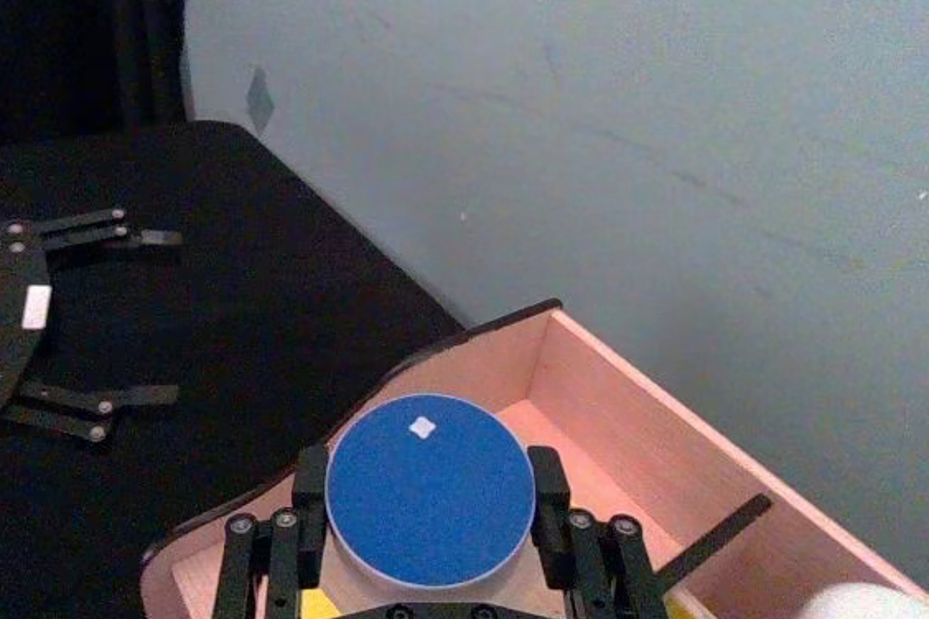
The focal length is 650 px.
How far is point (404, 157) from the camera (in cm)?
50.9
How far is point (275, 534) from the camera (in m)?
0.135
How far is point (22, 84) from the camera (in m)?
0.750
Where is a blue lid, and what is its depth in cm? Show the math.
Location: (429, 481)
Edges: (326, 490), (532, 490)
Apparent size = 532 - 326 = 206 px
True size ~ 4.6 cm
Distance from the camera = focal length * true size / apparent size = 650 * 4.6 / 206 = 14.5 cm
